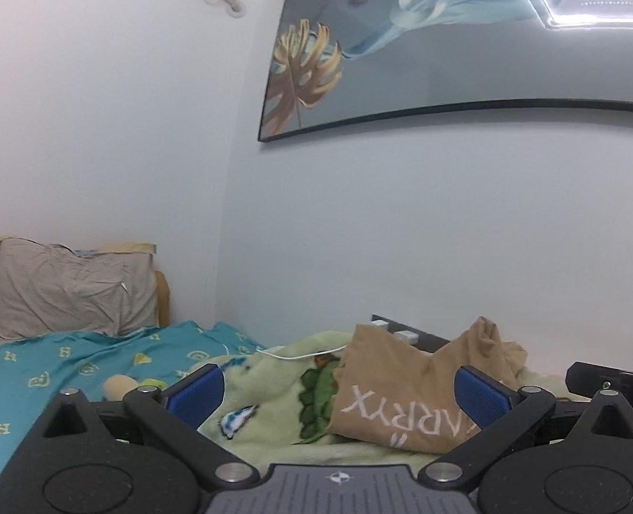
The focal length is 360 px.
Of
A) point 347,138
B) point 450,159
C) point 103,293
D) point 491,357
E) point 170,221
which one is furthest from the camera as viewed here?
point 170,221

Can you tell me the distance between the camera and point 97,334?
1.03m

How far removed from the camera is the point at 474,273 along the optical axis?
69.0 cm

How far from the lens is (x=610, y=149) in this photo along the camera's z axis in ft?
1.52

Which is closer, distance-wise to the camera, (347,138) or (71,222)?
(347,138)

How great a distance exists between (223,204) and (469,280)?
1.22 meters

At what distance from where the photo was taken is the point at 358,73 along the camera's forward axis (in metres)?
0.94

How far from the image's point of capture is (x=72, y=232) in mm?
1206

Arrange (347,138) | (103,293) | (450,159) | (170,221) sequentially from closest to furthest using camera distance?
1. (450,159)
2. (347,138)
3. (103,293)
4. (170,221)

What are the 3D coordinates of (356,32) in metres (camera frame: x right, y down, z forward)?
(0.109, -0.700, 0.948)

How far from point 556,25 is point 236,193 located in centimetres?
133.0

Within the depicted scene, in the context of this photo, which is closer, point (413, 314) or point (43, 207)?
point (413, 314)

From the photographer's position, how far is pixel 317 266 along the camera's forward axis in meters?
1.08

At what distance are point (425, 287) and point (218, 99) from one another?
1.31m

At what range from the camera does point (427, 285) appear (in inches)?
30.78

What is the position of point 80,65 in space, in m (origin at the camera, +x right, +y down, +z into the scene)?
(-1.010, -0.823, 1.107)

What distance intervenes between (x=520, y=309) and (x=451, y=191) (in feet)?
0.97

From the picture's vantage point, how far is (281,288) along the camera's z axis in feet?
4.01

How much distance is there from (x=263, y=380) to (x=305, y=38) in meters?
1.17

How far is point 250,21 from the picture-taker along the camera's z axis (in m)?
1.53

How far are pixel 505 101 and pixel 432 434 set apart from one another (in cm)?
63.5

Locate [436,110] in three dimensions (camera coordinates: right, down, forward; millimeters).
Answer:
(271, -345, 747)

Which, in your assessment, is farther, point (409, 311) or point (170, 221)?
point (170, 221)
